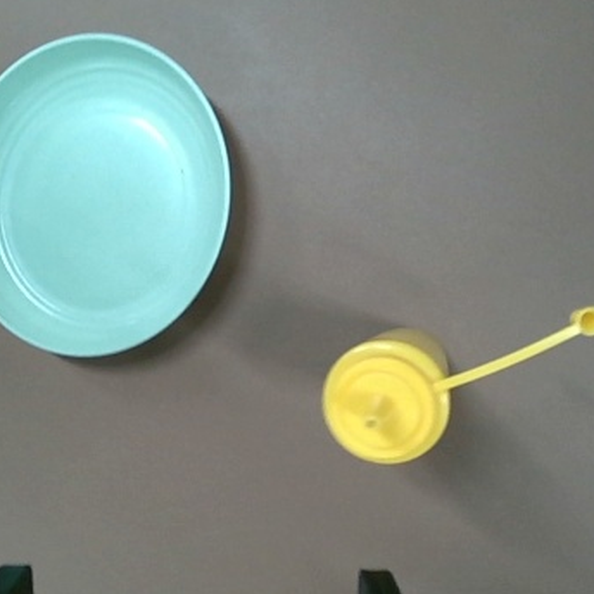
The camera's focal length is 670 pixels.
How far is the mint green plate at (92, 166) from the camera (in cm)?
42.0
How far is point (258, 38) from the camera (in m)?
0.402
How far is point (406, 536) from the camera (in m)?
0.388
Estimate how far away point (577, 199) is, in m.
0.353
